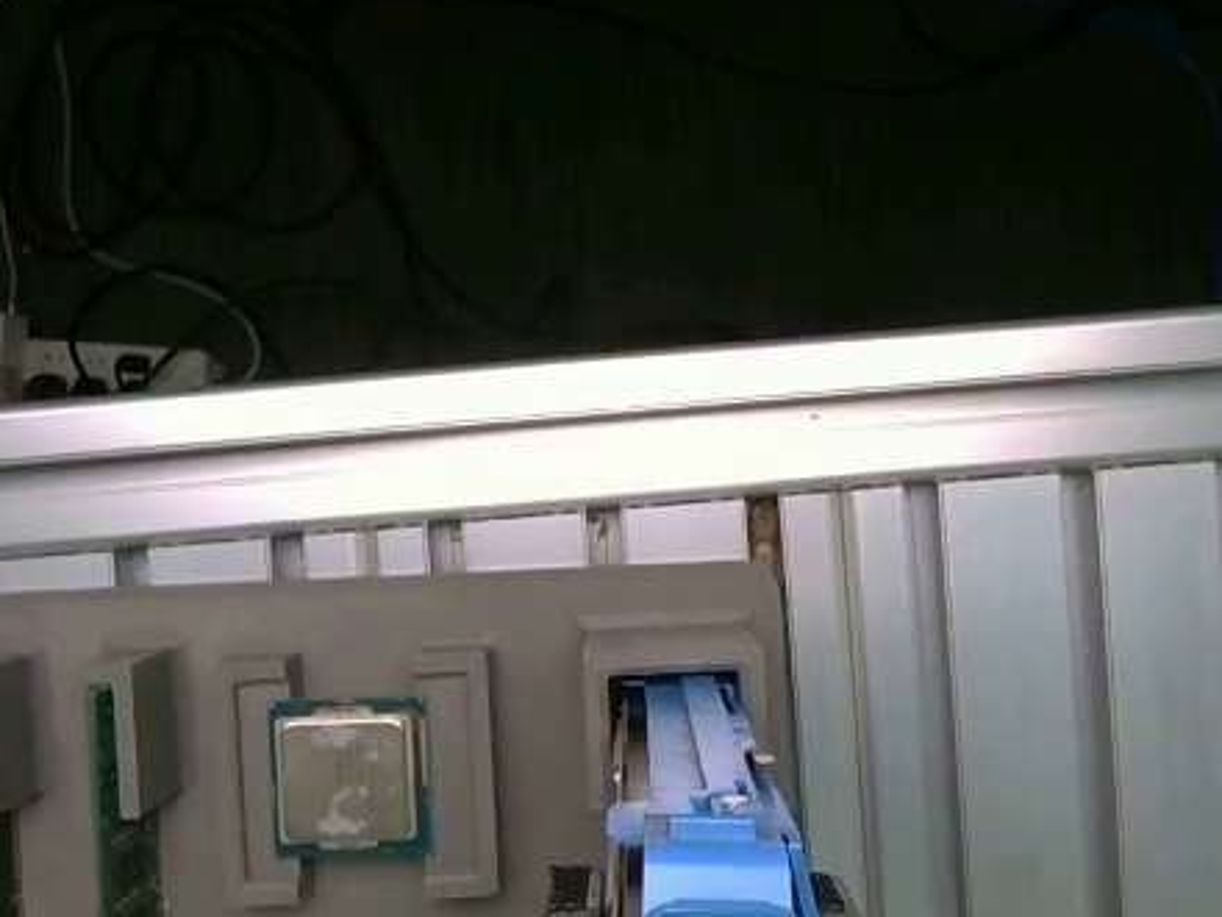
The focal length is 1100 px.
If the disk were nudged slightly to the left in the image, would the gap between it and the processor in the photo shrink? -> Yes.
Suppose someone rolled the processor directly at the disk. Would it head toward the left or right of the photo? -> Right.
